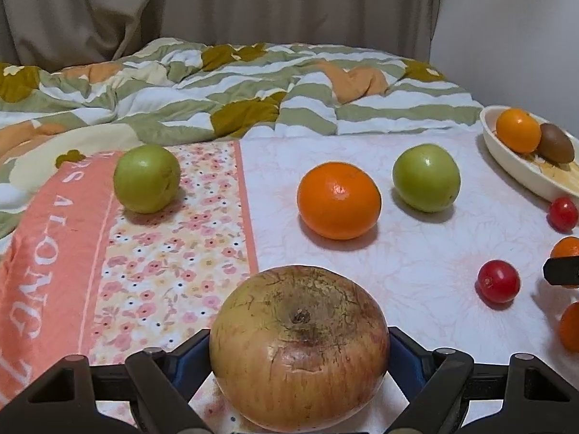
Reading the image from its top edge downward, does the tangerine at (x=339, y=199) come before the large brownish-red apple at (x=299, y=340)?
Answer:
Yes
Dragging both straight at the camera, does the large brownish-red apple at (x=299, y=340) reach it after the tangerine at (x=339, y=199)?
Answer:
No
